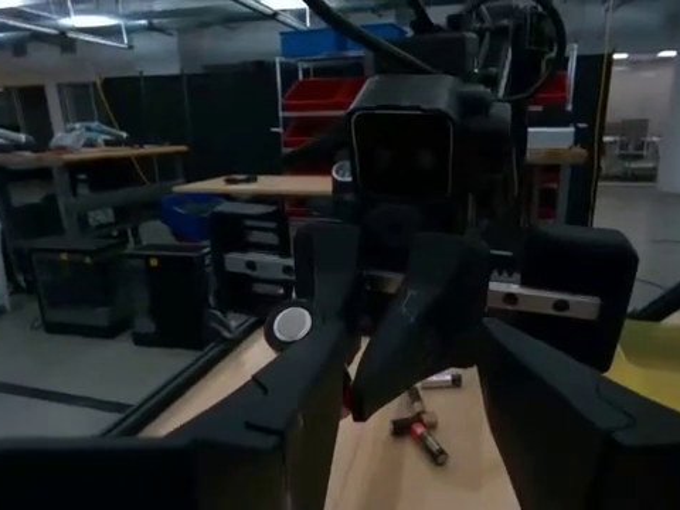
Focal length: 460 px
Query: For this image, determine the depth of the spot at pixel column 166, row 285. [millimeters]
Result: 2482 millimeters.
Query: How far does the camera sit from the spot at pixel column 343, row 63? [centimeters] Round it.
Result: 386 centimeters.
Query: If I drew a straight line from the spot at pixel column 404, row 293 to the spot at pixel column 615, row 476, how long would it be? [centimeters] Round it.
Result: 12 centimeters.
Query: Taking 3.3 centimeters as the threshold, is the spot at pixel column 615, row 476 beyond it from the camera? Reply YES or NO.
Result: YES.
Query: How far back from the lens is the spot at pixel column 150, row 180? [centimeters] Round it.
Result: 408 centimeters.
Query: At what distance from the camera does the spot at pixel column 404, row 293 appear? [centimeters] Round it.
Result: 17 centimeters.
